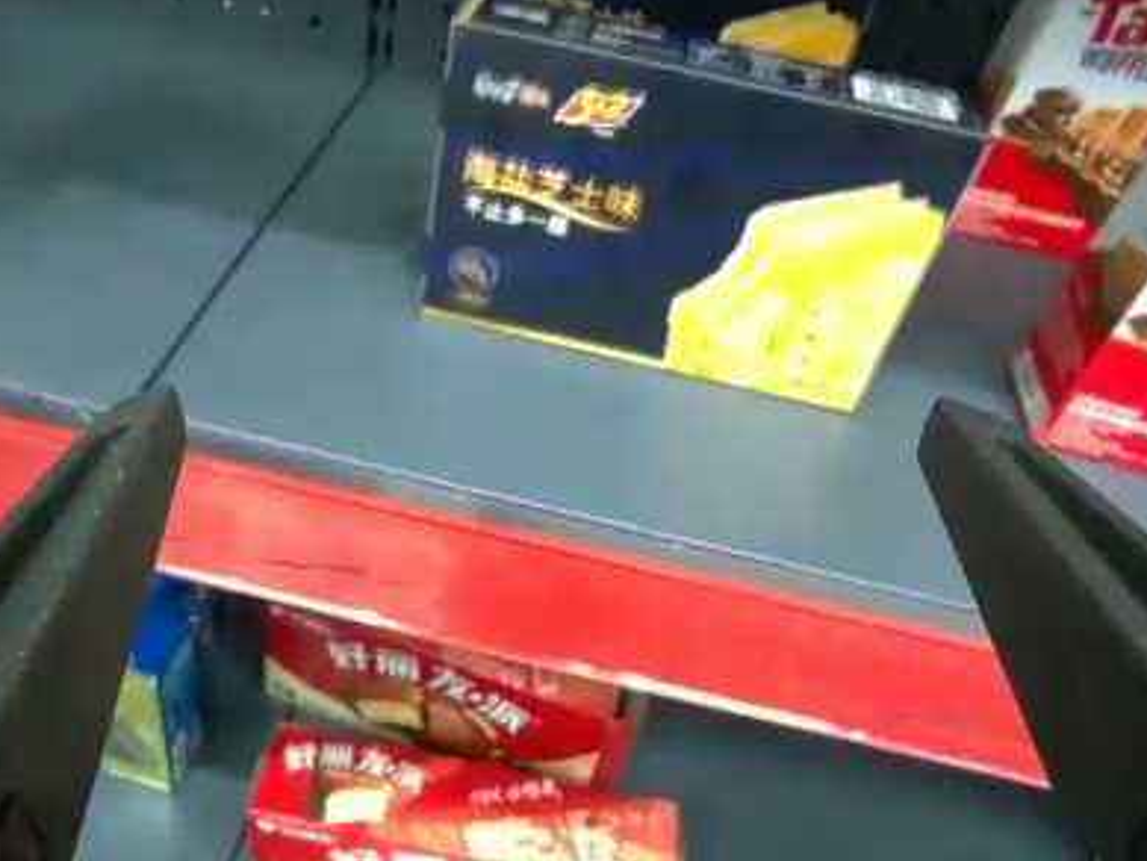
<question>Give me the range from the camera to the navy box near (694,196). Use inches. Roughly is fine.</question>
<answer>I'd say 12 inches.</answer>
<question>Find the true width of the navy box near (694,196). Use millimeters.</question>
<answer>Something like 104 millimeters.</answer>
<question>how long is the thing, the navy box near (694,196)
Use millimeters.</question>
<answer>154 millimeters.</answer>
